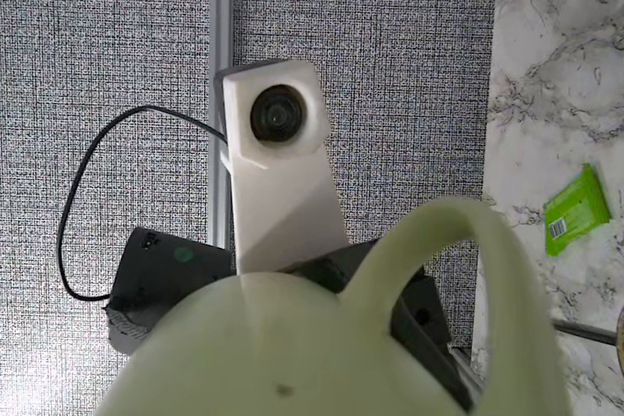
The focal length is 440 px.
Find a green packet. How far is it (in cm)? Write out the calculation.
Position in the image: (577, 209)
Endpoints: (544, 228), (603, 189)
Apparent size = √((603 - 544)² + (228 - 189)²) = 71 px
Actual size ≈ 6.5 cm
Depth = focal length · actual size / apparent size = 440 · 6.5 / 71 = 40.3 cm
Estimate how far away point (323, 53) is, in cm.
67.3
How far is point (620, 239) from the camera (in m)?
0.37
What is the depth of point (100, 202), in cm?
68.7
